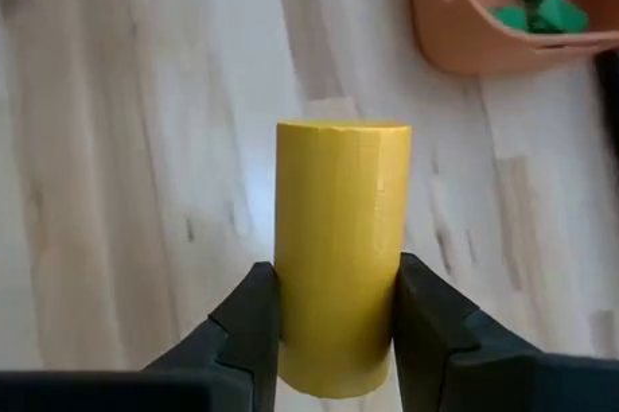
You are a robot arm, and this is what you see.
Prompt: the smooth yellow cylinder block seen at (342,170) how wide
Use a full sentence.
Response: In reality, the smooth yellow cylinder block seen at (342,170) is 2.7 cm wide.

Prompt: Need the smooth yellow cylinder block seen at (342,170)'s length. Use a full sentence.
Response: The object referred to as the smooth yellow cylinder block seen at (342,170) is roughly 5.9 cm long.

